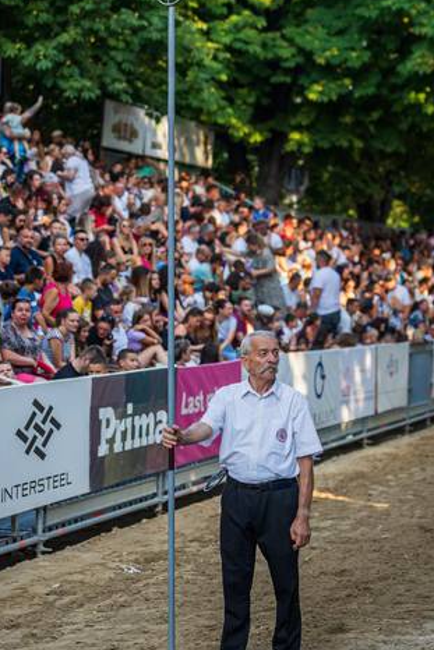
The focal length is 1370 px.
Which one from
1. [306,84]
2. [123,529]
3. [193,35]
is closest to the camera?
[123,529]

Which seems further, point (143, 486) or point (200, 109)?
point (200, 109)

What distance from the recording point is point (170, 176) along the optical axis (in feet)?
28.5

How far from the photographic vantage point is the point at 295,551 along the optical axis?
339 inches

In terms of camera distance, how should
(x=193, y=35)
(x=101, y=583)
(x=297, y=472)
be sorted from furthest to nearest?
(x=193, y=35) > (x=101, y=583) > (x=297, y=472)

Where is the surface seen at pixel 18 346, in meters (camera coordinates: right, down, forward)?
(-2.16, 0.24, 14.93)

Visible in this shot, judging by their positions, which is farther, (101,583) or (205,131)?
(205,131)

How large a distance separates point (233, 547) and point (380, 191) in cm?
3460

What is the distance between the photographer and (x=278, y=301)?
967 inches

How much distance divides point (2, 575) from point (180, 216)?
13.8m

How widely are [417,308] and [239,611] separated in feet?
68.2

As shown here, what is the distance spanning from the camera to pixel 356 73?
114 feet

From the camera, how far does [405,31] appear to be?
112 feet

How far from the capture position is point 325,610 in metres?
10.8

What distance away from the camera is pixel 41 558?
12.8 m

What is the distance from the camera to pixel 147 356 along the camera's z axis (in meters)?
16.8

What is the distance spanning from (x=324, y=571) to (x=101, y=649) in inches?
123

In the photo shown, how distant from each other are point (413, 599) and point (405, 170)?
3192 centimetres

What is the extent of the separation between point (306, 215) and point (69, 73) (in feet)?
33.2

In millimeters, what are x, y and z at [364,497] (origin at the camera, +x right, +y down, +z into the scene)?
(1776, 2069, 16370)

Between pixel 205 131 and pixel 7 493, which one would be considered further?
pixel 205 131

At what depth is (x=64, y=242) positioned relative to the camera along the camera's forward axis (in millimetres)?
17963

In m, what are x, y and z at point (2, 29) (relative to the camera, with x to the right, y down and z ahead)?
(-4.25, -5.83, 27.02)
